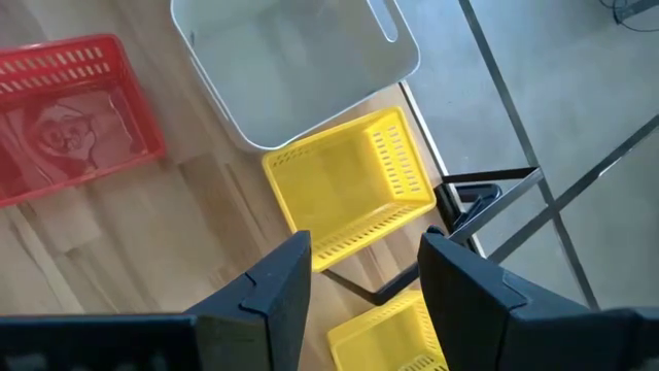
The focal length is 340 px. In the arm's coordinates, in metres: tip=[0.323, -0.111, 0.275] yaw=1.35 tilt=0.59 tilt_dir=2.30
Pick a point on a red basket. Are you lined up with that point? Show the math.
Red basket: pixel (71, 108)
Going straight down, the gripper lands at: (250, 229)
Offset right in the picture ≈ -0.172 m
Offset up in the picture ≈ 0.115 m
Picture right, in the arm's axes = (cos(yaw), sin(yaw)) = (cos(1.35), sin(1.35)) = (0.219, 0.976)
Picture up, in the arm's axes = (-sin(yaw), cos(yaw)) = (-0.976, 0.219)
Move = offset right * picture right + offset up * picture up = -0.172 * (0.219, 0.976) + 0.115 * (-0.976, 0.219) = (-0.150, -0.143) m
Target = tip + move = (0.323, -0.111) + (-0.150, -0.143) = (0.173, -0.254) m
Distance to move = sqrt((-0.150)^2 + (-0.143)^2) = 0.207 m
Lined up (within 0.02 m)? 0.207 >= 0.02, so no
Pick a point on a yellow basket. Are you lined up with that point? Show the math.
Yellow basket: pixel (350, 191)
Going straight down, the gripper lands at: (250, 229)
Offset right in the picture ≈ 0.117 m
Offset up in the picture ≈ 0.047 m
Picture right, in the arm's axes = (cos(yaw), sin(yaw)) = (cos(1.35), sin(1.35)) = (0.219, 0.976)
Picture up, in the arm's axes = (-sin(yaw), cos(yaw)) = (-0.976, 0.219)
Move = offset right * picture right + offset up * picture up = 0.117 * (0.219, 0.976) + 0.047 * (-0.976, 0.219) = (-0.020, 0.124) m
Target = tip + move = (0.323, -0.111) + (-0.020, 0.124) = (0.303, 0.013) m
Distance to move = sqrt((-0.020)^2 + 0.124^2) = 0.126 m
Lined up (within 0.02 m)? 0.126 >= 0.02, so no
